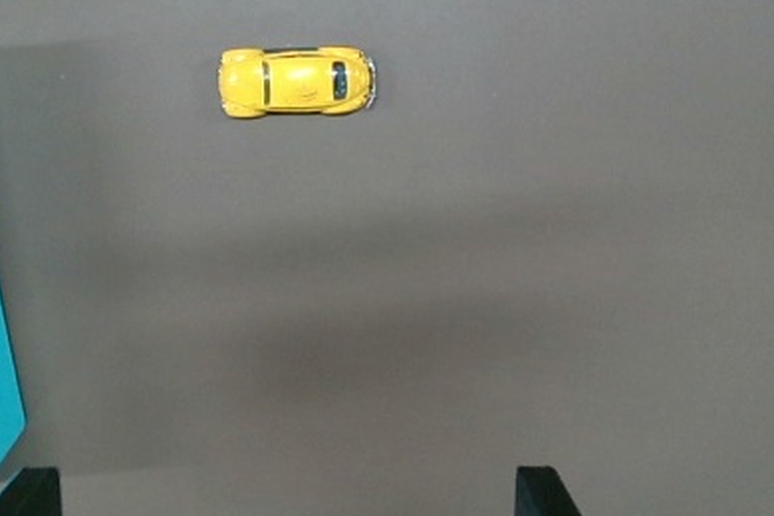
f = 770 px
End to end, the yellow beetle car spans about 11 cm.
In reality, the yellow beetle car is 4 cm wide.
